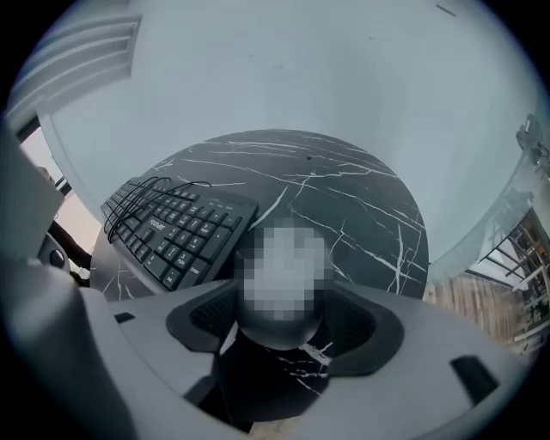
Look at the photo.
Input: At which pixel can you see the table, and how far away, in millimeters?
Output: <344, 188>, 212 mm
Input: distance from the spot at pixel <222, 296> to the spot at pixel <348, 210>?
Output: Roughly 182 mm.
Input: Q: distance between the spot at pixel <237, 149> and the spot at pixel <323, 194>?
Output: Roughly 323 mm.
